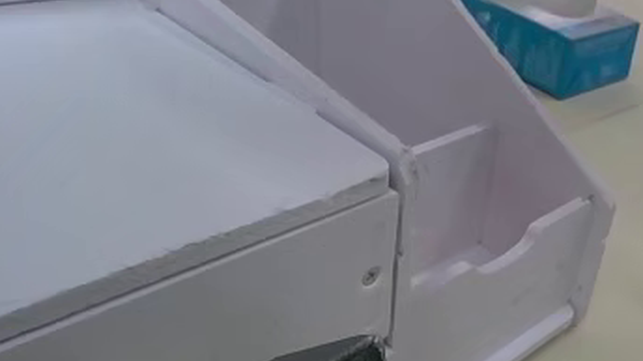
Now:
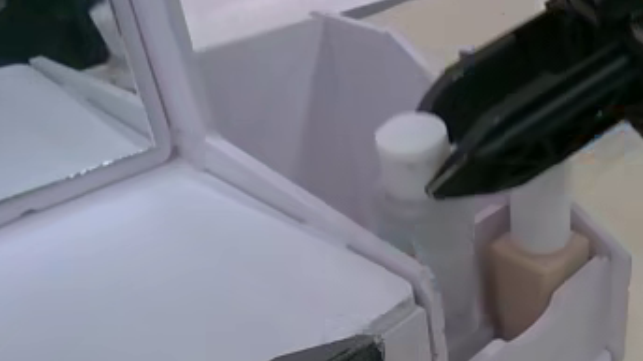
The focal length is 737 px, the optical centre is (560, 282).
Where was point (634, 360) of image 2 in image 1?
[596, 321]
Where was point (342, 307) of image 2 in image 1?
[303, 174]
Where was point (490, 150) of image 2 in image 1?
moved
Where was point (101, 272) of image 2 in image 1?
[11, 92]
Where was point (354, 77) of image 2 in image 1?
out of view
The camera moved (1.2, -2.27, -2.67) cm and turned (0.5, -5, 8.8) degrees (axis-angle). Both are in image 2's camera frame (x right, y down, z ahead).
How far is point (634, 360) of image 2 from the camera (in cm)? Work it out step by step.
Match in image 1: (596, 321)
Lens distortion: small
With the camera's turn undone = (596, 321) rotated by (-0.5, 5, -8.8) degrees = (667, 317)
Shift in y = 317 - 360 = -43 px
Pixels from centre = 317 - 282 = 35 px
Depth = (focal length * move down - pixels from centre * move ahead) / shift = (737 * (-2.27) - 35 * (-2.67)) / (-43) = (-1672.99 - (-93.45)) / (-43) = -1579.54 / (-43) = 36.7 cm
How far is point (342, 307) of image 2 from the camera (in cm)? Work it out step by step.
Match in image 1: (303, 174)
Lens distortion: small
With the camera's turn undone = (303, 174) rotated by (-0.5, 5, -8.8) degrees = (361, 218)
Shift in y = 218 - 307 = -89 px
Pixels from centre = 218 - 282 = -64 px
Depth = (focal length * move down - pixels from centre * move ahead) / shift = (737 * (-2.27) - (-64) * (-2.67)) / (-89) = (-1672.99 - 170.88) / (-89) = -1843.87 / (-89) = 20.7 cm
